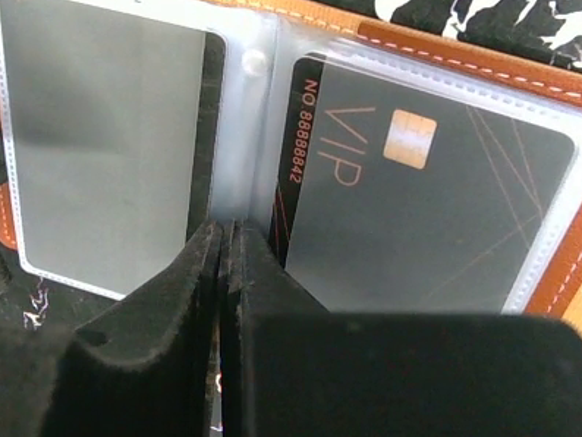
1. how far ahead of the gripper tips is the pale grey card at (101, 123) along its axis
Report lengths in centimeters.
1.7
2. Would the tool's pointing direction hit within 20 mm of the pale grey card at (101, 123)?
No
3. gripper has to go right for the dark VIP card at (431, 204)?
Yes
